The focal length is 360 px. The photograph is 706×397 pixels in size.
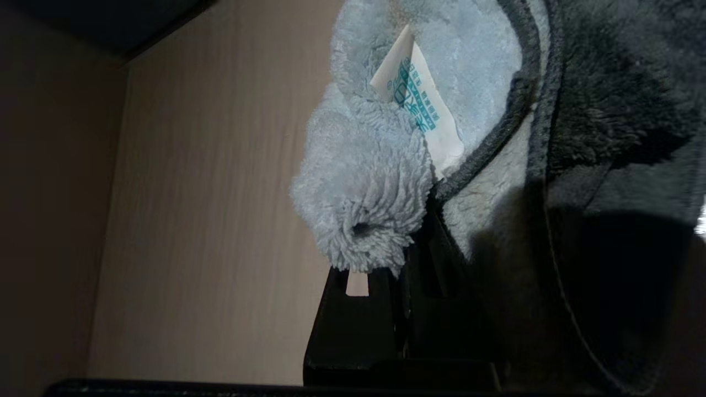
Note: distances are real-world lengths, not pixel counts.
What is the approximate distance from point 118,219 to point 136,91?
0.117 m

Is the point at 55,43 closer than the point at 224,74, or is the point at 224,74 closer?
the point at 224,74

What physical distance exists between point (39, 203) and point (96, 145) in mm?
69

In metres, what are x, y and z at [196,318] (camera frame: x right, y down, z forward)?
(-0.100, 0.072, 0.226)

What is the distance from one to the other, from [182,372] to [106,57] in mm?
288

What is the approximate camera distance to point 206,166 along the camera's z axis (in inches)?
9.55

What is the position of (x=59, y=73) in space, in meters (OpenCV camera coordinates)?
(-0.261, -0.116, 0.313)

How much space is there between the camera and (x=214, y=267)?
223 millimetres

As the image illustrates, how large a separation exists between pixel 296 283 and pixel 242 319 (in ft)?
0.148

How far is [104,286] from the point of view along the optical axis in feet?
1.015

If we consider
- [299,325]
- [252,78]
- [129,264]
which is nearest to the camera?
[299,325]

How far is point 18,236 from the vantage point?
0.283 m

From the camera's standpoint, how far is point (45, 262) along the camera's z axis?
29.6 cm

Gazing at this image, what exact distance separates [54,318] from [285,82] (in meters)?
0.282

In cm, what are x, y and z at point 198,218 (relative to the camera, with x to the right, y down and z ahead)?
(-10.5, 0.9, 24.0)

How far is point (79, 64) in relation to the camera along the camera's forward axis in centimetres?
32.4

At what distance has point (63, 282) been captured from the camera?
0.995 ft

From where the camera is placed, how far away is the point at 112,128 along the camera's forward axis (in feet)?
1.131

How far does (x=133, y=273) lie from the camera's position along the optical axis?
0.928 ft

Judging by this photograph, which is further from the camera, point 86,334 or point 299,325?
point 86,334

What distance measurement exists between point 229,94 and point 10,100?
20.0 cm

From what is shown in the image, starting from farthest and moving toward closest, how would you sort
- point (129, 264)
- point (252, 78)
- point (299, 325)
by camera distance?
point (129, 264)
point (252, 78)
point (299, 325)

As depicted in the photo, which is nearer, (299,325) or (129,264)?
(299,325)
